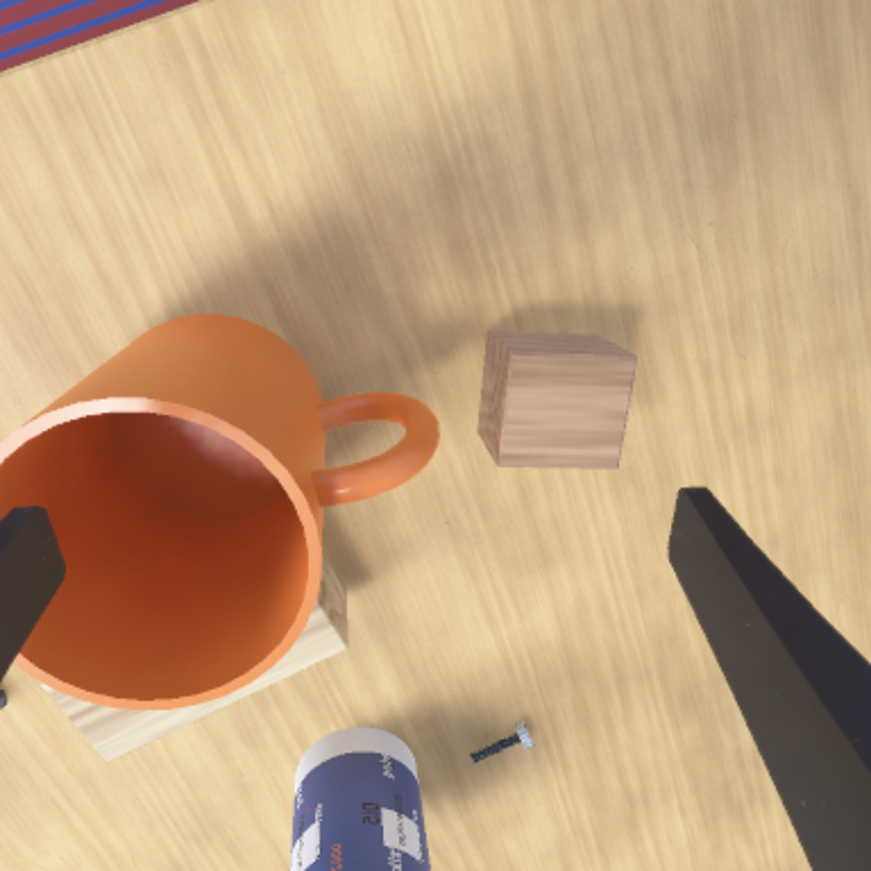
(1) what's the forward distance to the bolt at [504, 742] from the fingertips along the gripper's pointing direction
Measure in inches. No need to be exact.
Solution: Approx. 5 in
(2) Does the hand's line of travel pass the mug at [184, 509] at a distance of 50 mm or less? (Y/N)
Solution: N
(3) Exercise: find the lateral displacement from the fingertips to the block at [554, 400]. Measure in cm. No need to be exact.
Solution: Right: 6 cm
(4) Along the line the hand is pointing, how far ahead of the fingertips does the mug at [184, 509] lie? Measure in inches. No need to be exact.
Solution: Approx. 5 in
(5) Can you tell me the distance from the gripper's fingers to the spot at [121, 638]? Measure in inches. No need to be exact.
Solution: Approx. 4 in
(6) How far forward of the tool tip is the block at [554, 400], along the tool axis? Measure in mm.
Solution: Approx. 114 mm
